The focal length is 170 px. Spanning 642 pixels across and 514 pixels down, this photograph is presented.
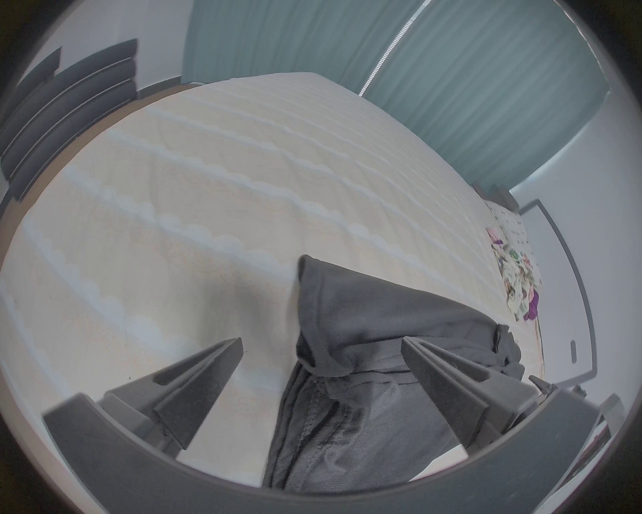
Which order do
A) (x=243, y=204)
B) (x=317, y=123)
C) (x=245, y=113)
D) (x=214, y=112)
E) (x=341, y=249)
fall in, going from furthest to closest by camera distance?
(x=317, y=123) → (x=245, y=113) → (x=214, y=112) → (x=341, y=249) → (x=243, y=204)

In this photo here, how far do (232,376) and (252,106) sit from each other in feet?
1.228

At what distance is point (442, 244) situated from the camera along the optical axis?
0.909 feet

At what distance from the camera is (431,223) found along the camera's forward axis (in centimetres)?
29.2

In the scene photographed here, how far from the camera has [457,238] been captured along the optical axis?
1.085ft

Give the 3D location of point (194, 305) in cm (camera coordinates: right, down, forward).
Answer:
(-8.1, 3.1, 9.4)

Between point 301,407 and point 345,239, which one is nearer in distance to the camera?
point 301,407

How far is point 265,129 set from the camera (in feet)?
0.689

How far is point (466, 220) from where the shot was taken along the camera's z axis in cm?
44.7

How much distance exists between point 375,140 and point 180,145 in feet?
1.335

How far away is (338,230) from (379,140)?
1.251ft

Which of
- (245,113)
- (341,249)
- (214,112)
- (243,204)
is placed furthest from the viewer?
(245,113)

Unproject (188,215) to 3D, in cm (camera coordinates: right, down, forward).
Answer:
(-10.6, -3.3, 11.6)

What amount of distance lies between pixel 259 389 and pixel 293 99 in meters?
0.508

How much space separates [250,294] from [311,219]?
0.299 feet

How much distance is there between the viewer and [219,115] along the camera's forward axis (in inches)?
7.39

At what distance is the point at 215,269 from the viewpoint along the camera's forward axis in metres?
0.110

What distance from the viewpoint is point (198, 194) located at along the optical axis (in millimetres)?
128

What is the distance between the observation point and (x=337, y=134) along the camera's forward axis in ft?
0.970

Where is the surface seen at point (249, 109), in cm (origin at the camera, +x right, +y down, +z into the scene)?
(-11.8, -24.8, 22.4)

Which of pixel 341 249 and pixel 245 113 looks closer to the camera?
pixel 341 249

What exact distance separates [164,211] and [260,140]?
0.495 ft

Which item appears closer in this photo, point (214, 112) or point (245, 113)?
point (214, 112)
